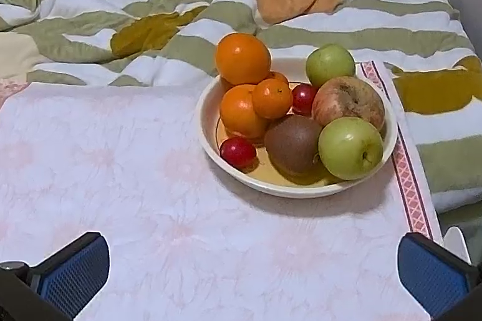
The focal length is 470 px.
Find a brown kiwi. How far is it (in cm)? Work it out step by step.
Position in the image: (293, 143)
Edge pixels: (287, 176), (294, 115)
Span in the image = √((294 − 287)² + (176 − 115)²) = 61 px
Real span ≈ 5.7 cm
Depth = focal length × real span ÷ span in the image = 470 × 5.7 ÷ 61 = 43.9 cm
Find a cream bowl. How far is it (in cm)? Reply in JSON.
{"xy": [243, 174], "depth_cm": 40.1}
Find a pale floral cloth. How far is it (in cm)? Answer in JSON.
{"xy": [149, 193], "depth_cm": 43.0}
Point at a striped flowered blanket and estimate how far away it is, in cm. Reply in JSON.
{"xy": [131, 6], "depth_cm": 104.9}
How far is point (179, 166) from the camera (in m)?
0.455
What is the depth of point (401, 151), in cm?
46.0
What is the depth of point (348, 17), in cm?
100.5
